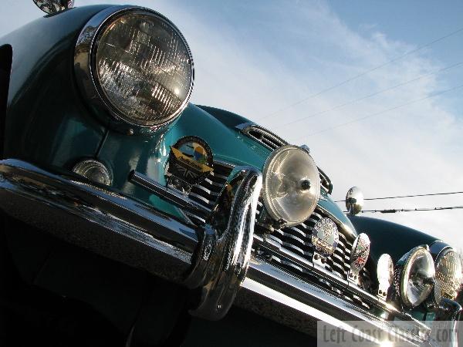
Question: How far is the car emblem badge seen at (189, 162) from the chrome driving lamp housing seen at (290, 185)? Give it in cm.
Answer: Approx. 20.2 cm.

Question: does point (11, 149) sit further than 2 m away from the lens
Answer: No.

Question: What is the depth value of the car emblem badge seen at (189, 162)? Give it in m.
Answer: Approx. 1.288 m.

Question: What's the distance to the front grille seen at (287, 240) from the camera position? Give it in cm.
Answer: Approx. 154.3 cm.

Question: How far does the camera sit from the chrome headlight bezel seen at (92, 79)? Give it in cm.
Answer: Approx. 111.6 cm.

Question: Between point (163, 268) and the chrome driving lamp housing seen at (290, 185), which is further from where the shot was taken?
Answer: The chrome driving lamp housing seen at (290, 185).

